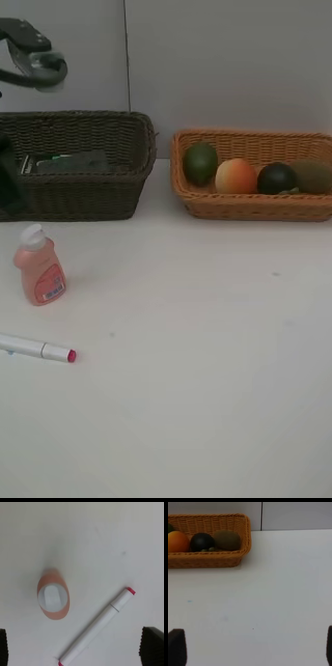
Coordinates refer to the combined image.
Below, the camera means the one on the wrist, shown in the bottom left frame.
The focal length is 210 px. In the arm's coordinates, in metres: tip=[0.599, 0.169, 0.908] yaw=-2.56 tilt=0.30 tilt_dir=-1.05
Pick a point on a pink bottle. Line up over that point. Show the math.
Pink bottle: pixel (53, 594)
Going straight down, the gripper lands at: (66, 593)
Gap right in the picture: about -0.012 m
Gap up in the picture: about 0.016 m
Picture right, in the arm's axes = (cos(yaw), sin(yaw)) = (cos(-2.56), sin(-2.56)) = (-0.836, -0.549)
Picture up, in the arm's axes = (-sin(yaw), cos(yaw)) = (0.549, -0.836)
Move = gap right * picture right + gap up * picture up = -0.012 * (-0.836, -0.549) + 0.016 * (0.549, -0.836) = (0.019, -0.007) m
Goal = tip + move = (0.599, 0.169) + (0.019, -0.007) = (0.618, 0.162) m
Distance to move = sqrt(0.019^2 + (-0.007)^2) = 0.02025 m
Lined up before moving (within 0.02 m)? 0.02025 >= 0.02, so no
